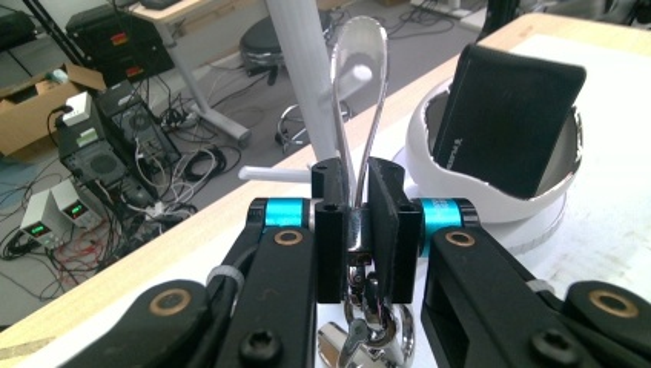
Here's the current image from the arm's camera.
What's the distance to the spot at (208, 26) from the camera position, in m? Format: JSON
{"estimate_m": 1.74}
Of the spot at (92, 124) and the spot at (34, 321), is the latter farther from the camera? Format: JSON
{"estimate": false}
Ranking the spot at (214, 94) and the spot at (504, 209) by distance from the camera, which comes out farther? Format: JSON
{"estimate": "spot at (214, 94)"}
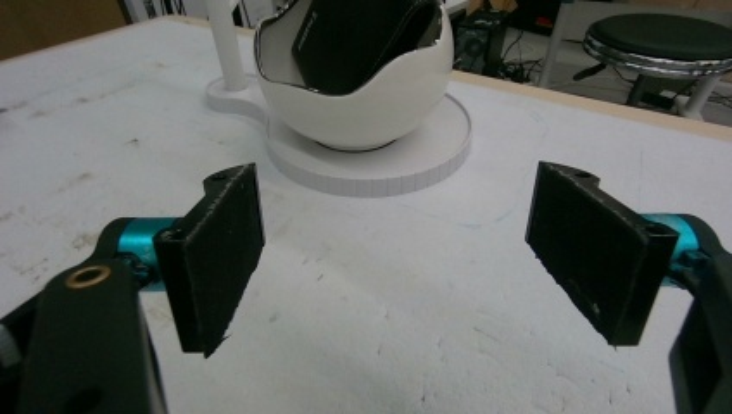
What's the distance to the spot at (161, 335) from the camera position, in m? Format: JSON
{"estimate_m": 0.18}
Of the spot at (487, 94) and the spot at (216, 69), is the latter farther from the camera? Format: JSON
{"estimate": true}
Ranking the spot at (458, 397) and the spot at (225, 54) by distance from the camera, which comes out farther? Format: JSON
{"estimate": "spot at (225, 54)"}
